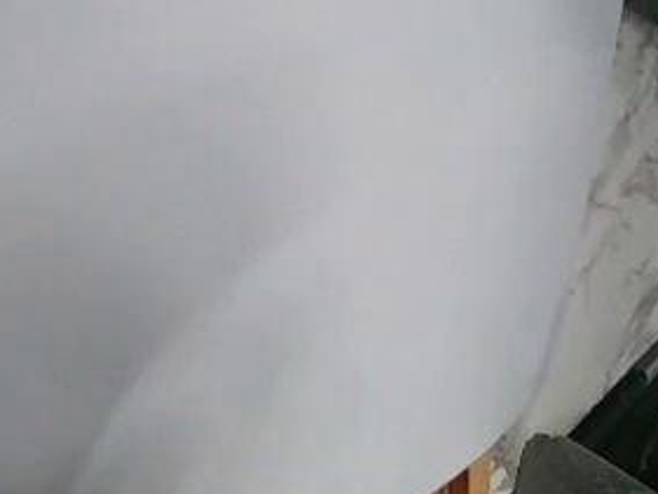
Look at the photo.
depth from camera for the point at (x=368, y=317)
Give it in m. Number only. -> 0.255
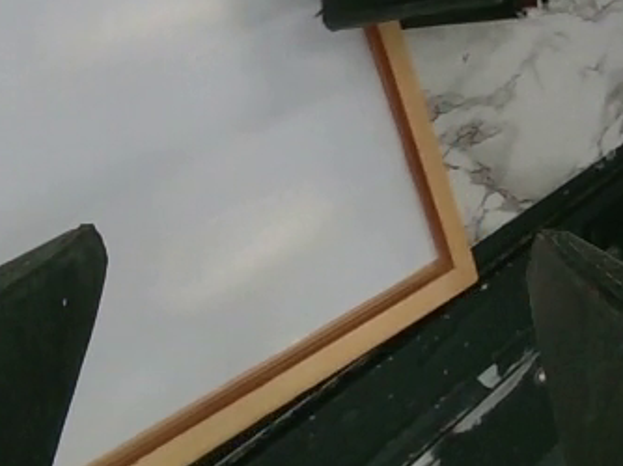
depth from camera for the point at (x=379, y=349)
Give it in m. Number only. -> 0.411
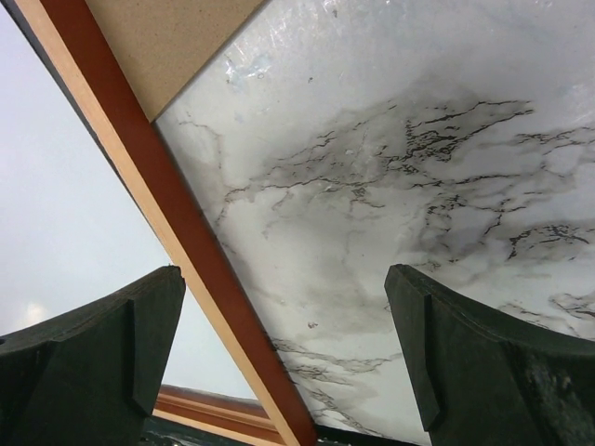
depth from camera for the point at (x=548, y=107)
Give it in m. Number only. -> 0.112
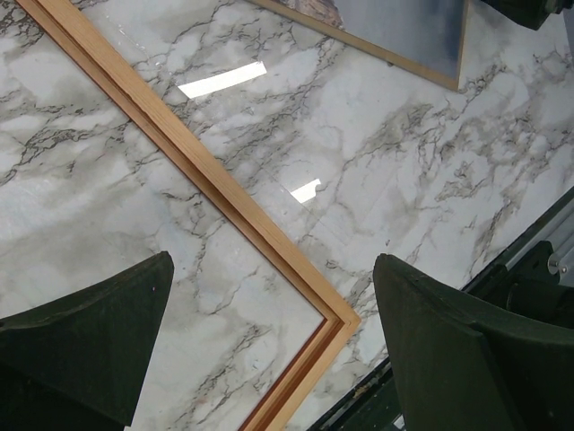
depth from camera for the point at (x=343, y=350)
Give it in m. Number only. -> 0.335
